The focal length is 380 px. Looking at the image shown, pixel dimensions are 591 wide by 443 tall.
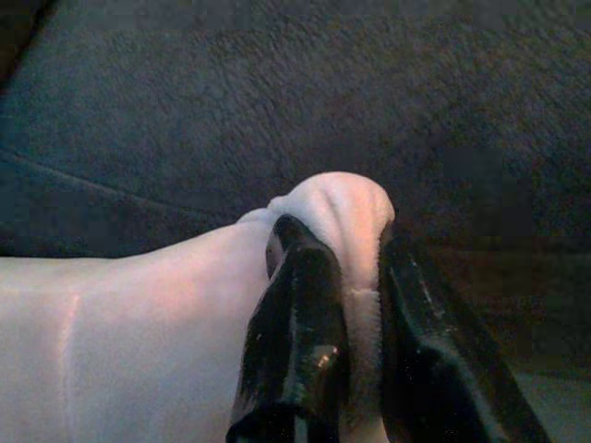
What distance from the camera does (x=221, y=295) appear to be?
4.08 inches

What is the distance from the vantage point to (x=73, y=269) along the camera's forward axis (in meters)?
0.132

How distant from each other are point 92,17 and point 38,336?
135 mm

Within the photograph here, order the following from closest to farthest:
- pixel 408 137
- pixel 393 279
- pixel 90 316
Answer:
1. pixel 393 279
2. pixel 90 316
3. pixel 408 137

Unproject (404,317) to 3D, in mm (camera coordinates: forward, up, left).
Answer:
(60, -16, -18)

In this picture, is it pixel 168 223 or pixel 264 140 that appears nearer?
pixel 264 140

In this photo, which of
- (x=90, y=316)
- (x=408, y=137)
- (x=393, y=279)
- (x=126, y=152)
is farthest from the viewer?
(x=126, y=152)

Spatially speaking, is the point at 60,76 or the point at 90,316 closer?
the point at 90,316

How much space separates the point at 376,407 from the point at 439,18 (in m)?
0.125

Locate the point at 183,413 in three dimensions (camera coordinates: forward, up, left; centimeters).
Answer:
(9.3, -4.9, 2.8)

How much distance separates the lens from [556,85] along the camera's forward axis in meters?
0.120

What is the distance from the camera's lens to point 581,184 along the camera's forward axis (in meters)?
0.124

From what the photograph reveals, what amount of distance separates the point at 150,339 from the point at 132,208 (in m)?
0.079

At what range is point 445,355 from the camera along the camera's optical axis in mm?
55

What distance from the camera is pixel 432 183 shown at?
132mm

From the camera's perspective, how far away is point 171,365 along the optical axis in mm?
98

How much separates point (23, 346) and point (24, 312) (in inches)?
0.40

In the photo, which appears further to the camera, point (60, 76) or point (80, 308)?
point (60, 76)

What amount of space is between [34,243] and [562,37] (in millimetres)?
242

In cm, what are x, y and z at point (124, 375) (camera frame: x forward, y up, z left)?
(9.9, -4.2, 4.5)

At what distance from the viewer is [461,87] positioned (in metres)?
0.124

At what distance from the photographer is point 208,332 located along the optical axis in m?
0.099

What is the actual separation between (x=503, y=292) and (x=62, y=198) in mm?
198
